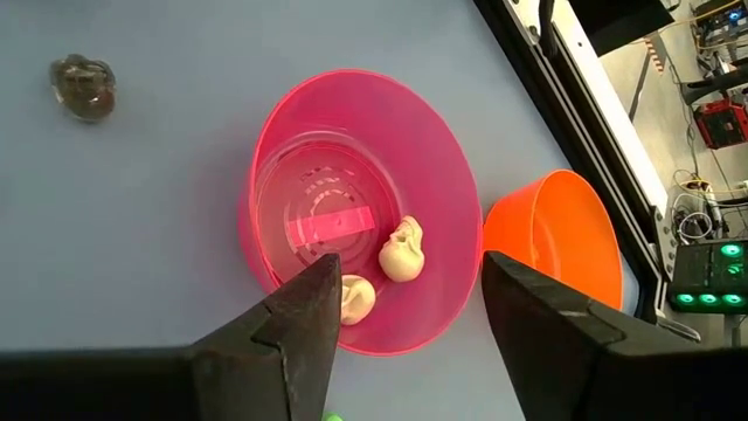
In this image, is the cream skull @ x=401, y=255 narrower than 0.8 centimeters? Reply YES or NO. NO.
how long is the cream skull @ x=401, y=255
I need it in cm. Answer in a sentence. My estimate is 3.0 centimeters.
